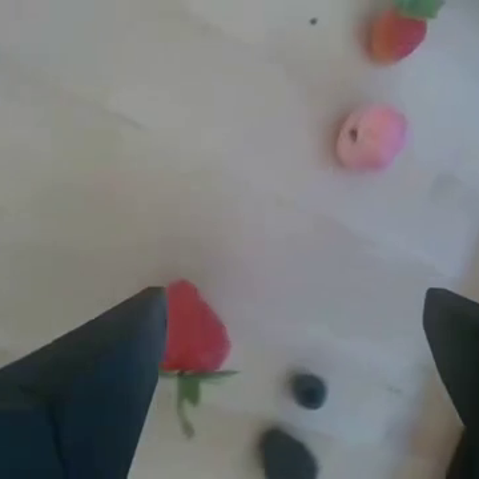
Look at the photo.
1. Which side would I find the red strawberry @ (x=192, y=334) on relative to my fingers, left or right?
left
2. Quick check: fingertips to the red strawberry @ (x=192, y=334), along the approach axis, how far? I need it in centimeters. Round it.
5
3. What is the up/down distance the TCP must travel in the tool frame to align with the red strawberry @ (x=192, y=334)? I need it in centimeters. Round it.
down 4
